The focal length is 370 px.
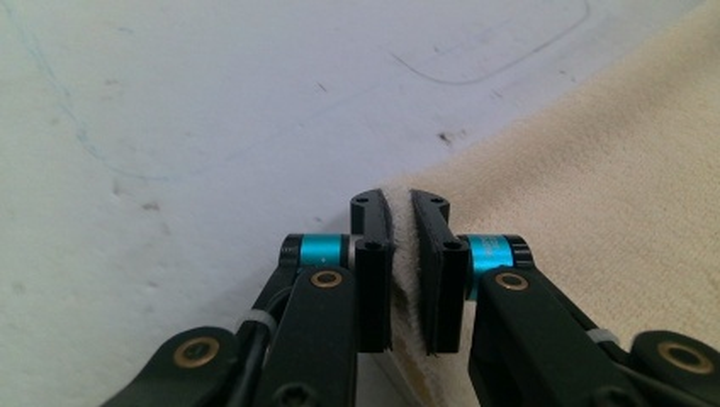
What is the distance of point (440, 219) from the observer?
0.091 meters

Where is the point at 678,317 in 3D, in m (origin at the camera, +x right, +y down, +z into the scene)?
(0.108, 0.039, 0.124)

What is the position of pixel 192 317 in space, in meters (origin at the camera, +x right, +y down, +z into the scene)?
(-0.049, 0.034, 0.108)

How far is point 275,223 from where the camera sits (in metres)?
0.127

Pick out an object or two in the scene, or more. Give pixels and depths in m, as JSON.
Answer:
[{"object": "white mat", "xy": [211, 102], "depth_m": 0.152}, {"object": "cream towel", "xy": [612, 178], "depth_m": 0.152}]

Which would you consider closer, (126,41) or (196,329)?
(196,329)

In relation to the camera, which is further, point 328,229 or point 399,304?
point 328,229

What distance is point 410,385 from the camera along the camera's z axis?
86mm

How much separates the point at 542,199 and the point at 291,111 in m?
0.104

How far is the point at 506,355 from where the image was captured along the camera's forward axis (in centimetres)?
6.1

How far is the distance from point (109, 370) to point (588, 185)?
0.174 meters

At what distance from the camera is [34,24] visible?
0.541ft

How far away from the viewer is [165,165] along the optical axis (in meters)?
0.134

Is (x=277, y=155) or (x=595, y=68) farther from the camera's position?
(x=595, y=68)

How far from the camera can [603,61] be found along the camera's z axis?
193mm

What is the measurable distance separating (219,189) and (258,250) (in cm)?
2.8

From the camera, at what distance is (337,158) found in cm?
14.3

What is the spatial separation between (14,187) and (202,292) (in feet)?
0.253
